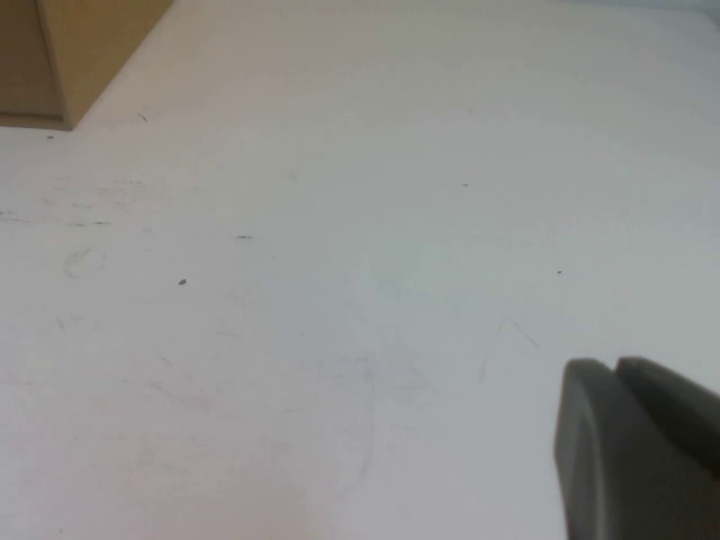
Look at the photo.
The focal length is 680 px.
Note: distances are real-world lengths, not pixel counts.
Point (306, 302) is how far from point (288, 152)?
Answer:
Somewhere around 14.5 cm.
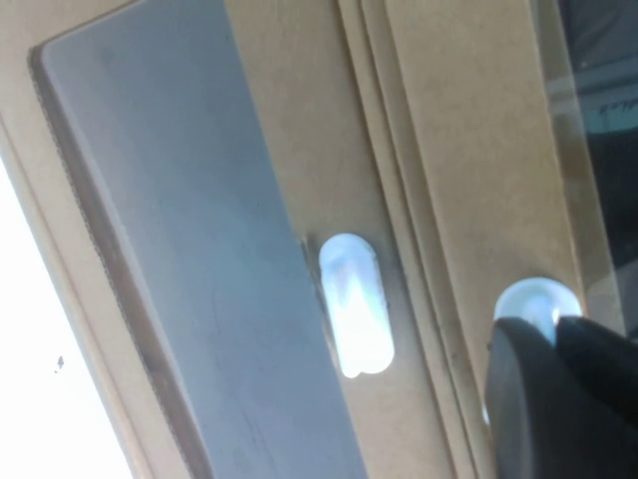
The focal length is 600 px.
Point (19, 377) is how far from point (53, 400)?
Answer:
Somewhere around 1.6 cm.
